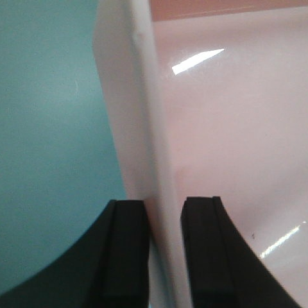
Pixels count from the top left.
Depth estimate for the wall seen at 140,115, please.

Roughly 111 mm.

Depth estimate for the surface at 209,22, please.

Roughly 181 mm.

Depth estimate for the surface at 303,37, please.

Roughly 205 mm.

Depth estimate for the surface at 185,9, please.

Roughly 174 mm.

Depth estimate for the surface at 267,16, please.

Roughly 196 mm.

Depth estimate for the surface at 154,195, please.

Roughly 96 mm.

